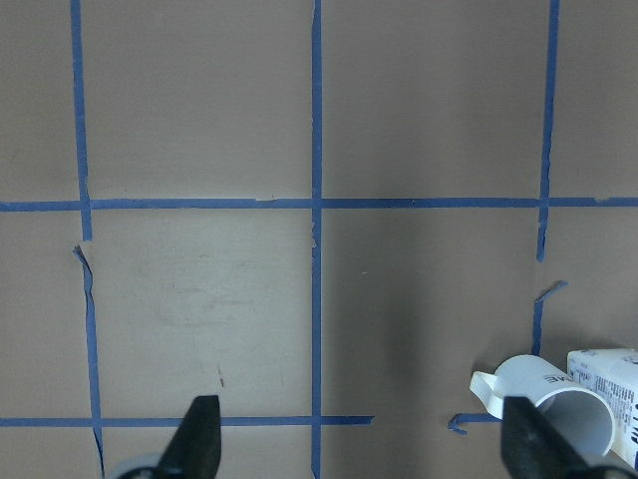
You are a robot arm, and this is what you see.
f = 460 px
Q1. L/R offset to the cup at column 574, row 409 from the tips?
Options: 23.9 cm to the left | 23.9 cm to the right
A1. 23.9 cm to the right

Q2. Tell me the up/down offset of the cup at column 574, row 409 relative to the end effector's line of sight in the wrist image.
Options: 14.5 cm up | 14.5 cm down
A2. 14.5 cm down

Q3. What forward distance along the gripper's axis separates the fingertips from the cup at column 574, row 409?
Options: 17.7 cm | 28.9 cm | 47.4 cm | 10.8 cm
A3. 28.9 cm

